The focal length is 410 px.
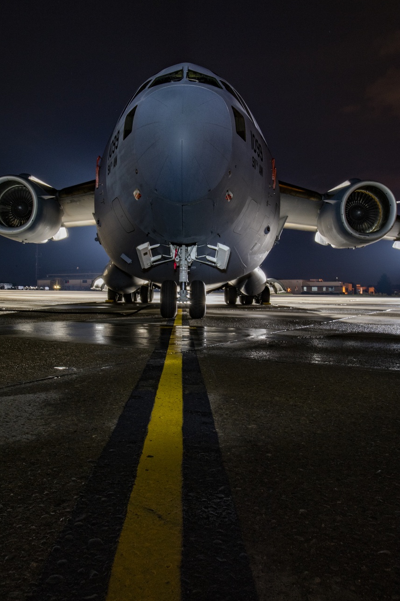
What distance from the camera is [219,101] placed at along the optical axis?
234 inches

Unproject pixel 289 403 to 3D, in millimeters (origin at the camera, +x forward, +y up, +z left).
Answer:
(2214, -547, -477)

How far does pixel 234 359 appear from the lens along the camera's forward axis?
3514 mm

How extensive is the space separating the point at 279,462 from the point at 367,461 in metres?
0.32

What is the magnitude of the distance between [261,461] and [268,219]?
7108 millimetres

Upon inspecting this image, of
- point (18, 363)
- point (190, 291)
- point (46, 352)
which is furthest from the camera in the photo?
point (190, 291)

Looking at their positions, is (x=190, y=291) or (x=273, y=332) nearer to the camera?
(x=273, y=332)

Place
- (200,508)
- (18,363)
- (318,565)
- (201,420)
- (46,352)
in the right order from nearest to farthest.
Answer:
(318,565), (200,508), (201,420), (18,363), (46,352)

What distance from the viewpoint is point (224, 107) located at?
5947mm

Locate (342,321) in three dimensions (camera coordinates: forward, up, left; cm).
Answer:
(817, -41, -281)

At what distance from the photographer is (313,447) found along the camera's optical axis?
1.60 meters

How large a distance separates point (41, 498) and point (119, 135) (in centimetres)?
648

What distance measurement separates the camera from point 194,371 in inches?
117

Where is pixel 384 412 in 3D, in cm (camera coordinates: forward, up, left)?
(207, -55, -91)

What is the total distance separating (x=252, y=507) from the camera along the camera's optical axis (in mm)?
1137

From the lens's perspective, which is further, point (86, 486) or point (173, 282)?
point (173, 282)

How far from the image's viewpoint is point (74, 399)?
7.20 feet

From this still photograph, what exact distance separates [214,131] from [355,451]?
5100 millimetres

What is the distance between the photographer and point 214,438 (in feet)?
5.51

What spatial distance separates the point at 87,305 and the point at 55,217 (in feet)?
11.8

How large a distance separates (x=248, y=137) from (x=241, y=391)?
5.23m

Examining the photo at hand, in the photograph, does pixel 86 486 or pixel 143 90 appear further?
pixel 143 90

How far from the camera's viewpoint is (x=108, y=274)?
11868 mm
